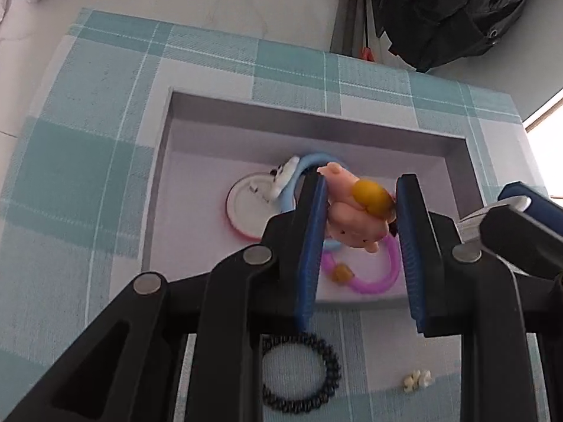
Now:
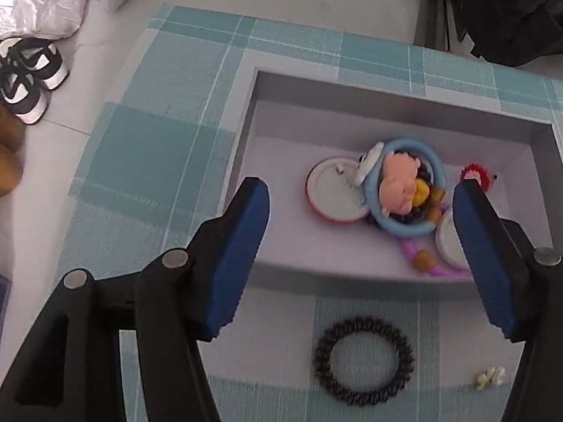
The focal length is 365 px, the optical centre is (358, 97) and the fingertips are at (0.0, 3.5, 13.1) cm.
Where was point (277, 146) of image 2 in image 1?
[194, 162]
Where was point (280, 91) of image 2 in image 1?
[194, 111]
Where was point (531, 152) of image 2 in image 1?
[445, 165]
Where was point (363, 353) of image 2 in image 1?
[291, 364]
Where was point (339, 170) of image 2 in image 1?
[253, 188]
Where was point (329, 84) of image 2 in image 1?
[242, 104]
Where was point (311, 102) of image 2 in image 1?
[225, 121]
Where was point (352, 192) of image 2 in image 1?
[269, 206]
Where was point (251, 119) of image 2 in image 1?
[167, 136]
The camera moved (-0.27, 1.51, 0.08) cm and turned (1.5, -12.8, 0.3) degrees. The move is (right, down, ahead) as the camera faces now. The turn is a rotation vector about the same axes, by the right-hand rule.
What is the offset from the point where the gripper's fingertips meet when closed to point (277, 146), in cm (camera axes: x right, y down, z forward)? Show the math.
Same point in image 1: (194, 162)
Lens distortion: too large to triangulate
Depth ≈ 21.9 cm
Right of the camera ≈ -5.0 cm
Down from the camera ≈ 3.0 cm
From the fingertips = (right, down, depth) - fingertips = (-5.0, 3.0, 21.9) - (0.0, 3.5, 13.1) = (-5.0, -0.5, 8.8) cm
Between the fingers? no
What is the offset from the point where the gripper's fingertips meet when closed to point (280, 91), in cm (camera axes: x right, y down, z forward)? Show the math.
Same point in image 1: (194, 111)
Lens distortion: significant, but it mostly cancels in the depth
Corrected for the turn = (194, 111) rotated by (-1.5, 12.8, -0.3) degrees = (284, 120)
Parallax in y = 120 - 91 = 29 px
Pixels from centre = 120 - 97 = 23 px
Depth = (focal length × move down - pixels from centre × move ahead) / parallax = (365 × 1.51 - 23 × 0.08) / 29 = (551.15 - 1.84) / 29 = 549.31 / 29 = 18.9 cm
Right of the camera = (x - centre x) × depth / focal length = (280 - 358) × 18.9 / 365 = -4.0 cm
Down from the camera = (y - centre y) × depth / focal length = (91 - 97) × 18.9 / 365 = -0.3 cm
From the fingertips = (right, down, depth) - fingertips = (-4.0, -0.3, 18.9) - (0.0, 3.5, 13.1) = (-4.0, -3.8, 5.8) cm
Between the fingers? no
